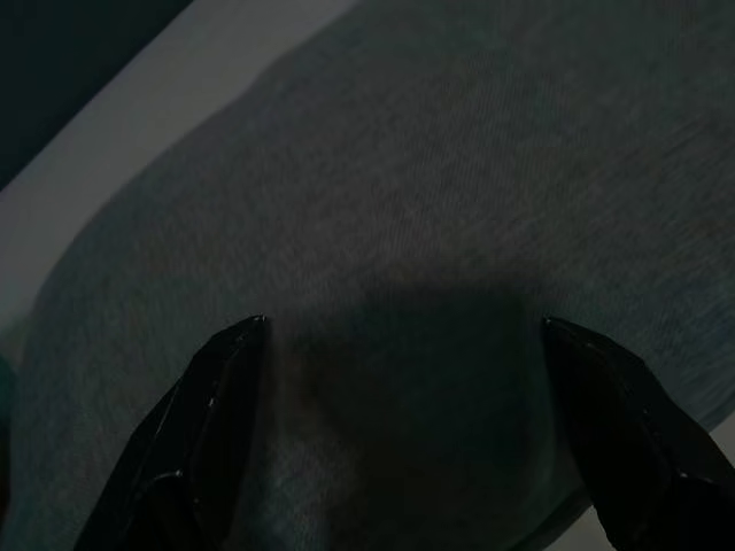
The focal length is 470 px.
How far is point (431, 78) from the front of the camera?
0.144m

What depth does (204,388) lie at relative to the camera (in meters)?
0.081

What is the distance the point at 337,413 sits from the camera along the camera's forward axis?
0.356 feet

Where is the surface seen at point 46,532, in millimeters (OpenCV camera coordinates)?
(-78, 64, 114)

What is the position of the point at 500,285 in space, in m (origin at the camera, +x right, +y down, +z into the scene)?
(0.032, 0.004, 0.111)

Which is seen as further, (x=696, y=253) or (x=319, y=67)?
(x=319, y=67)

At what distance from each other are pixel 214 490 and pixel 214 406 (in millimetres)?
13

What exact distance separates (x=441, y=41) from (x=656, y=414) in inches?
5.05

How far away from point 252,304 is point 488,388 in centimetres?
6.4

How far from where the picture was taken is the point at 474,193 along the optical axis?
0.121 meters

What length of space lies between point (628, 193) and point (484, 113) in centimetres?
4.4

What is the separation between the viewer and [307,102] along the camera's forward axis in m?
0.156

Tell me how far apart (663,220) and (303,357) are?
9.2 centimetres

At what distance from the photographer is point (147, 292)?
0.448 ft

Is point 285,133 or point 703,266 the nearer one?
point 703,266

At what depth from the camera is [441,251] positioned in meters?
0.116

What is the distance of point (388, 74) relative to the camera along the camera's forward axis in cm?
15.1

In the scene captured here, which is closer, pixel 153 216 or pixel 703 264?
pixel 703 264

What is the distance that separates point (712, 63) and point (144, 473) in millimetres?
160

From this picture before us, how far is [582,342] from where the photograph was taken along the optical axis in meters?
0.091

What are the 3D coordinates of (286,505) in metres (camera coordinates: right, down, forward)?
(-0.018, 0.053, 0.105)
